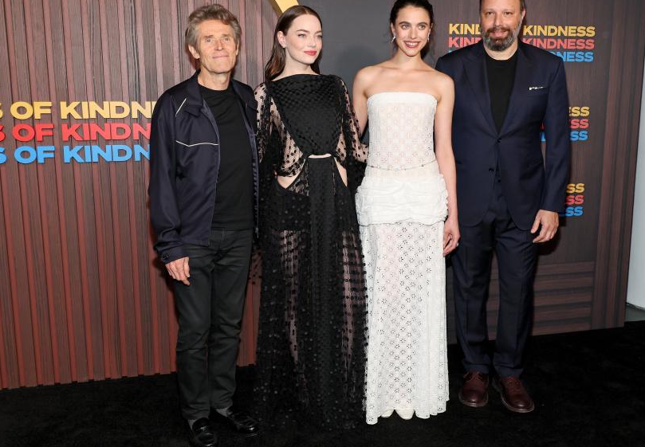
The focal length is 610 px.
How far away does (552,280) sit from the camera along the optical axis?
423 cm

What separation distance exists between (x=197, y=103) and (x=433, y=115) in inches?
43.6

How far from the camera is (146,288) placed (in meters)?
3.61

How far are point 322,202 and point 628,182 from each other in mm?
2535

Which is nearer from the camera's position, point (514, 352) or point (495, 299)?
point (514, 352)

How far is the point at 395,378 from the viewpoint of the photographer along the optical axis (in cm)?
307

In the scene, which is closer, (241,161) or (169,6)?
(241,161)

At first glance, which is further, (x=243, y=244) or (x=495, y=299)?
(x=495, y=299)

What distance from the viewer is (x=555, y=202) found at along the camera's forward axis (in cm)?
315

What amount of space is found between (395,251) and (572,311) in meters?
2.01

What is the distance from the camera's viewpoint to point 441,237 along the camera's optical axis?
2.97 metres

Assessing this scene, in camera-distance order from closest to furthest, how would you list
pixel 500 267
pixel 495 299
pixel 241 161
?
pixel 241 161, pixel 500 267, pixel 495 299

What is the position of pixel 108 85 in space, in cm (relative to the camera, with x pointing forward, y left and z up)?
(335, 117, 75)

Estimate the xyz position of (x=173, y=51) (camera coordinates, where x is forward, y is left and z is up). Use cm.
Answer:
(339, 83, 96)

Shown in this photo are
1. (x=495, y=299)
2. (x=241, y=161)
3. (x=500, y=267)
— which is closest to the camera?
(x=241, y=161)

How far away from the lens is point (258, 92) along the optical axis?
2830 mm

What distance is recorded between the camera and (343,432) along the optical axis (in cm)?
297

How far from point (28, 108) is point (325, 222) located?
1.74 m

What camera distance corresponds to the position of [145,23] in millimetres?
3329

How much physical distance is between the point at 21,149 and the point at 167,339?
1354 millimetres

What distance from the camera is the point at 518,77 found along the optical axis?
3075 millimetres

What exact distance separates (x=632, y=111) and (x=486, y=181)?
1.74m

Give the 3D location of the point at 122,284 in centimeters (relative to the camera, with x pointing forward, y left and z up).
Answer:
(357, 116, -36)
